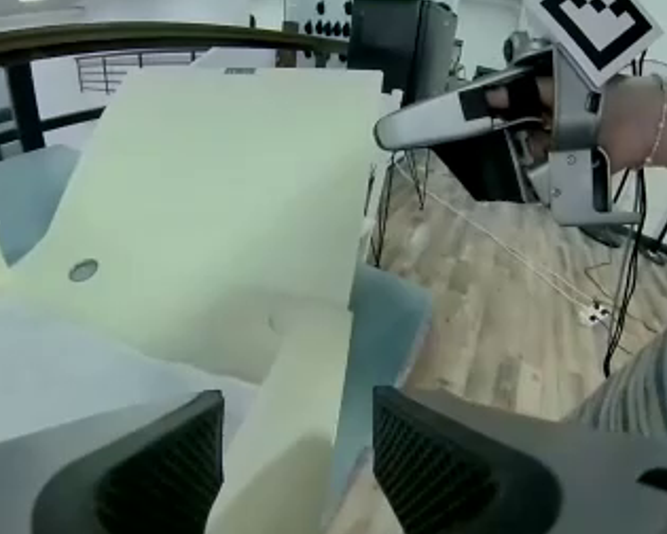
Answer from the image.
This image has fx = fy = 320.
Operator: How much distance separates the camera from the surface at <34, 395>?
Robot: 14.3 centimeters.
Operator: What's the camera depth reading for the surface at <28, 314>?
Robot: 18.7 centimeters.
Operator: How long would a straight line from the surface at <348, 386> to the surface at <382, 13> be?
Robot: 153.2 centimeters.
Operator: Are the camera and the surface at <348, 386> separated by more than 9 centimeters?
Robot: Yep.
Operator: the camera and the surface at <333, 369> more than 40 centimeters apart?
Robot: Nope.
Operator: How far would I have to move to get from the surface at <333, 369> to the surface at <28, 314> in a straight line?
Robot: 24.1 centimeters.
